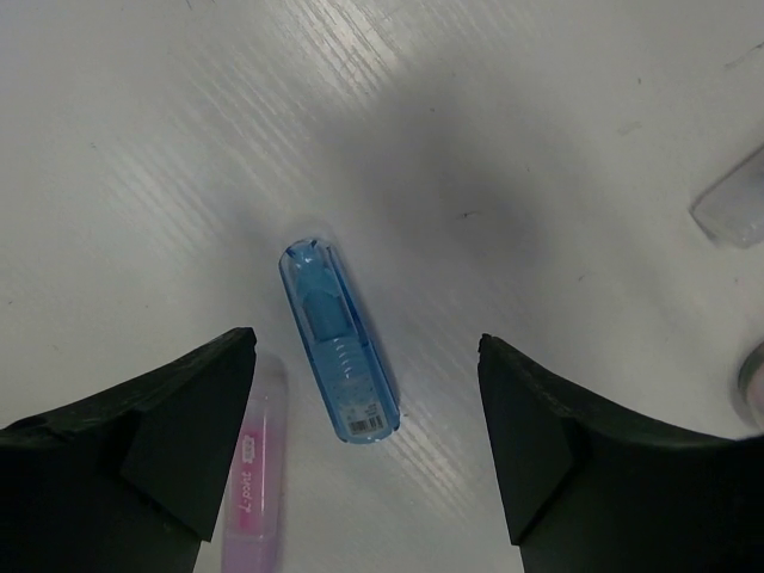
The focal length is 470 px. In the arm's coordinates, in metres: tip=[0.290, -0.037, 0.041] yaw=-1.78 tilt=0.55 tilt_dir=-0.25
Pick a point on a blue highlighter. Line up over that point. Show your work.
Blue highlighter: at (349, 370)
Where the gripper would land: (364, 312)
Gap right in the image: about -0.006 m
Gap up in the image: about -0.022 m
Image right, in the arm's axes = (cos(yaw), sin(yaw)) = (cos(-1.78), sin(-1.78)) = (-0.208, -0.978)
Image up, in the arm's axes = (-sin(yaw), cos(yaw)) = (0.978, -0.208)
Move = gap right * image right + gap up * image up = -0.006 * (-0.208, -0.978) + (-0.022) * (0.978, -0.208) = (-0.020, 0.010) m
New position = tip + move = (0.290, -0.037) + (-0.020, 0.010) = (0.270, -0.027) m
Length of the move = sqrt((-0.020)^2 + 0.010^2) = 0.022 m
Lined up already (within 0.02 m)? 0.022 >= 0.02, so no
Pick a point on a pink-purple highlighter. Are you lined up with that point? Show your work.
Pink-purple highlighter: at (251, 536)
Where the gripper would land: (364, 312)
Gap right in the image: about -0.051 m
Gap up in the image: about -0.104 m
Image right, in the arm's axes = (cos(yaw), sin(yaw)) = (cos(-1.78), sin(-1.78)) = (-0.208, -0.978)
Image up, in the arm's axes = (-sin(yaw), cos(yaw)) = (0.978, -0.208)
Move = gap right * image right + gap up * image up = -0.051 * (-0.208, -0.978) + (-0.104) * (0.978, -0.208) = (-0.091, 0.072) m
New position = tip + move = (0.290, -0.037) + (-0.091, 0.072) = (0.199, 0.035) m
Length of the move = sqrt((-0.091)^2 + 0.072^2) = 0.116 m
Lined up (within 0.02 m)? 0.116 >= 0.02, so no
